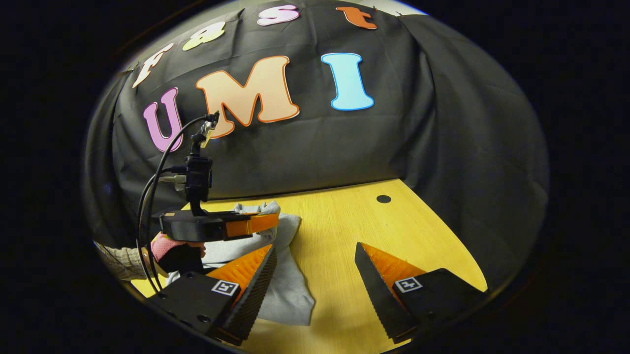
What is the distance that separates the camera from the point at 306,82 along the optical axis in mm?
496

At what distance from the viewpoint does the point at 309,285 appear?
0.854 ft

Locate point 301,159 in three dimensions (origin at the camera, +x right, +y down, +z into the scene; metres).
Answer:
(-0.053, -0.094, 0.599)

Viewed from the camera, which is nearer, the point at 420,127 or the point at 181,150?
the point at 181,150

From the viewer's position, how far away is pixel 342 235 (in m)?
0.40

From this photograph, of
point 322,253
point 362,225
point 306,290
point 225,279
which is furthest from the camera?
point 362,225

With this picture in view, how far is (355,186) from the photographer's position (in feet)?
2.12

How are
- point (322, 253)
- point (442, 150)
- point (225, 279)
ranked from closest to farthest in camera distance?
point (225, 279), point (322, 253), point (442, 150)

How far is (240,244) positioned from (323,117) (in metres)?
0.56

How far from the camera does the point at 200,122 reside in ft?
1.51

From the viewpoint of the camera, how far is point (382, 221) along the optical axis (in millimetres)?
421

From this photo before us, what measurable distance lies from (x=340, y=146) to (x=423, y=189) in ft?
2.10

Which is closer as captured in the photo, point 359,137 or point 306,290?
point 306,290

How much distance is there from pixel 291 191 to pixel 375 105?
0.55 metres

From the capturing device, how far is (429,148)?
0.70 metres

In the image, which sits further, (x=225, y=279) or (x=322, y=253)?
(x=322, y=253)

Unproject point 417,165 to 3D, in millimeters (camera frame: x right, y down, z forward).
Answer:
(556, -97, 737)

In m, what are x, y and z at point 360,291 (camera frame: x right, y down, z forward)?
(0.088, 0.248, 0.229)

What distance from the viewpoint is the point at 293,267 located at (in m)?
0.30

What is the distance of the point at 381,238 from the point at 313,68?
70.8 cm

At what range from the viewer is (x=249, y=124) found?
52.4 cm

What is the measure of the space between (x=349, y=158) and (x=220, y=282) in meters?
0.62

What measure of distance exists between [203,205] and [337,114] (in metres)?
0.77
